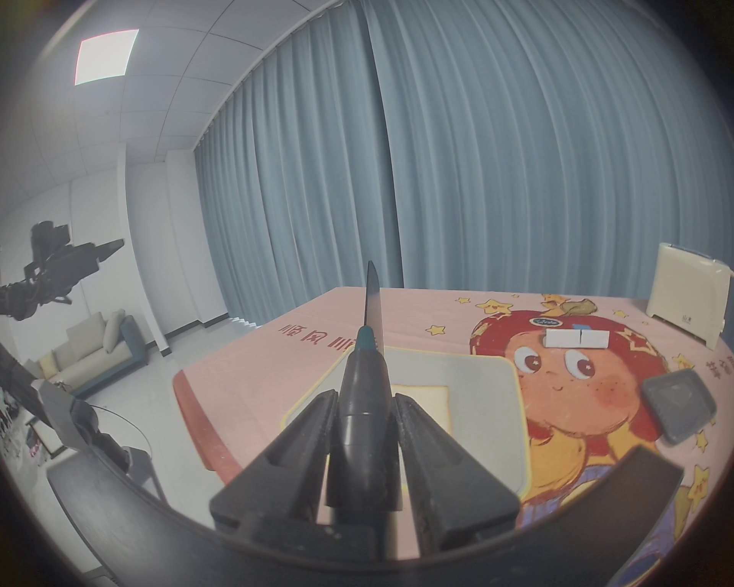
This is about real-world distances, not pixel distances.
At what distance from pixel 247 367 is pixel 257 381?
5.5 centimetres

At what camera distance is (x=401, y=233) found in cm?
100.7

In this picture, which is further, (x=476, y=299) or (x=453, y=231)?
(x=453, y=231)

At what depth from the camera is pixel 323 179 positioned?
1151 mm

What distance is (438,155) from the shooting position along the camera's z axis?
811 mm

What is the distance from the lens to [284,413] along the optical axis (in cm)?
21.5

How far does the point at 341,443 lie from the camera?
0.061 meters

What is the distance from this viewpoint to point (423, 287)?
1.085 metres

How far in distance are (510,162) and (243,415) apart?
118.2cm

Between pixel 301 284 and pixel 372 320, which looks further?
pixel 301 284

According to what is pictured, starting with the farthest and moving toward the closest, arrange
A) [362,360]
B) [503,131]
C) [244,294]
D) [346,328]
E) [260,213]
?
[244,294] → [260,213] → [503,131] → [346,328] → [362,360]

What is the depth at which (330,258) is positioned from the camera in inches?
54.98

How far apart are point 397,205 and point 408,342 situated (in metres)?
0.833

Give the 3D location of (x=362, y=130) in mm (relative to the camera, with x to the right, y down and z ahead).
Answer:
(-21, -915, 921)

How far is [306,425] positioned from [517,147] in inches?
43.86

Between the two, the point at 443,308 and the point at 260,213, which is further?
the point at 260,213

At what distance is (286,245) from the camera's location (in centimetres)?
156.8

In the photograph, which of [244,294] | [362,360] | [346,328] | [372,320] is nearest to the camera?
[362,360]

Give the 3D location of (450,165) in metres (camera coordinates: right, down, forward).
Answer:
(0.410, -0.627, 0.825)

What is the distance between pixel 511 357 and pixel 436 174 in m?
0.906

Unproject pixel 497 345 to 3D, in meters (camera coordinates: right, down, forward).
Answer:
(0.207, 0.083, 0.274)

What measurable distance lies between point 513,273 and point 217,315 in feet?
12.305

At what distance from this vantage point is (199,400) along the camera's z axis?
9.17 inches
